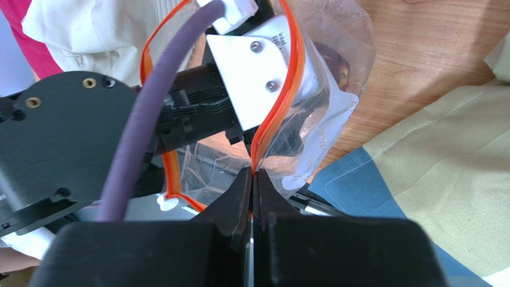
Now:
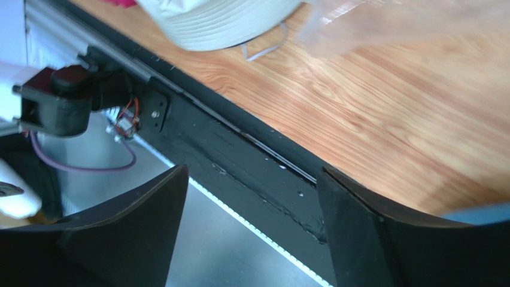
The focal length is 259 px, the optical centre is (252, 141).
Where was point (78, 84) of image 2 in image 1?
moved
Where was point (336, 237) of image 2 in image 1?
on the gripper
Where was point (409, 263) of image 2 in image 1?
on the gripper
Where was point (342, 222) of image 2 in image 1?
on the gripper
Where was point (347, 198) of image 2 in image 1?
on the gripper
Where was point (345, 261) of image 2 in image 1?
on the gripper
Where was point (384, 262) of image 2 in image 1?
on the gripper
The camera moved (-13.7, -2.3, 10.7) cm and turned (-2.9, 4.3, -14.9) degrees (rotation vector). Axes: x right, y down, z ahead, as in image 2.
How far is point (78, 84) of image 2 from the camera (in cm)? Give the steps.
Same point in image 1: it moved, so can't triangulate
Depth by eye ≈ 33.2 cm
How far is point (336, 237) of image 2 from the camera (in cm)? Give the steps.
Same point in image 1: it moves with the camera, so can't triangulate
Depth by eye ≈ 12.7 cm
